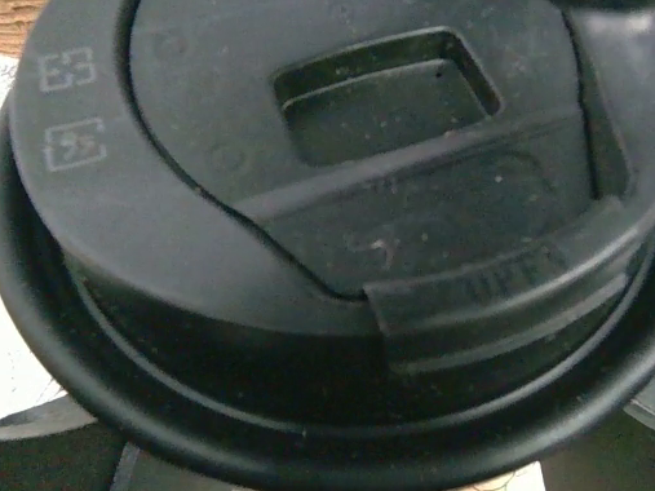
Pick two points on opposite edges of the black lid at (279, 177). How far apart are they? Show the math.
Actual size ≈ 7.1 cm
Edges: (20, 67), (618, 321)
Size in pixels = sqrt((618 - 20)^2 + (321 - 67)^2) = 650 px
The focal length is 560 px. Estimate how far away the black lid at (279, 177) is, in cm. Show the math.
Depth = focal length * actual size / size in pixels = 560 * 7.1 / 650 = 6.1 cm
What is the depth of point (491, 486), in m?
0.151
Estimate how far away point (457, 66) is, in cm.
6.4
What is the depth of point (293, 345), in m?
0.048
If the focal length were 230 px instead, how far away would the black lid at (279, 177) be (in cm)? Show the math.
Depth = focal length * actual size / size in pixels = 230 * 7.1 / 650 = 2.5 cm
